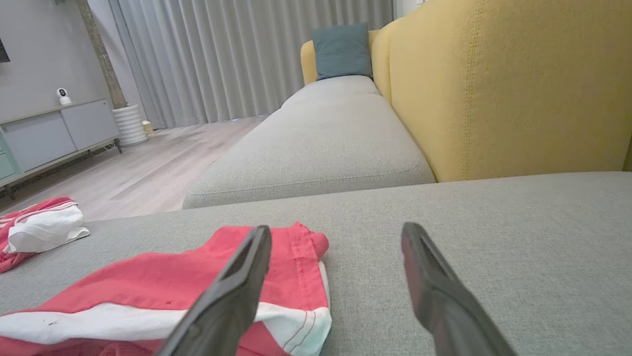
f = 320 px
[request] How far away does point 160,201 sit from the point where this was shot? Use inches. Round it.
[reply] 67
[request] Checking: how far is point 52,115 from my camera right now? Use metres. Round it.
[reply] 2.47
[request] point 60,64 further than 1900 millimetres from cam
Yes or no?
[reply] Yes.
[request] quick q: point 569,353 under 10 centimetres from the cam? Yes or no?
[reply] No.
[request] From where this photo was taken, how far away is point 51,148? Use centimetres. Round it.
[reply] 243
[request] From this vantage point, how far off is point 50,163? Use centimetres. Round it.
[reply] 241
